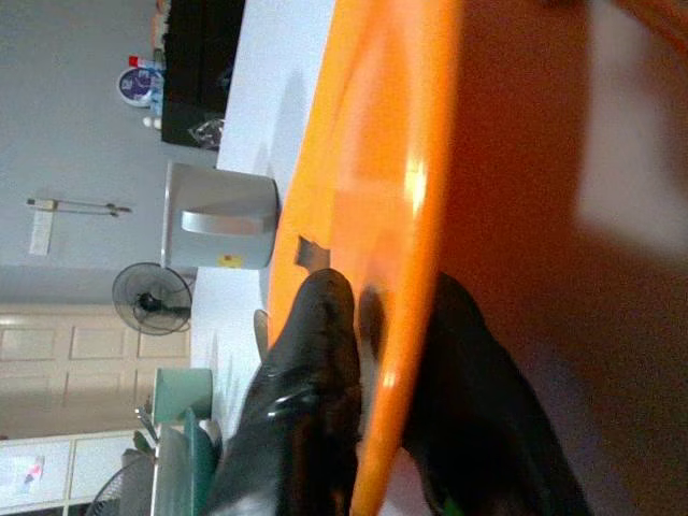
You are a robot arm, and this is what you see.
[request] Pixel (589, 75): more than 70 mm from the lens or not? True or false?
[reply] True
[request] Pixel (613, 241): more than 45 mm from the lens or not? True or false?
[reply] True
[request] Pixel (259, 338): more than 200 mm from the lens or not? True or false?
[reply] True
[request] Pixel (260, 208): more than 100 mm from the lens or not? True or false?
[reply] True
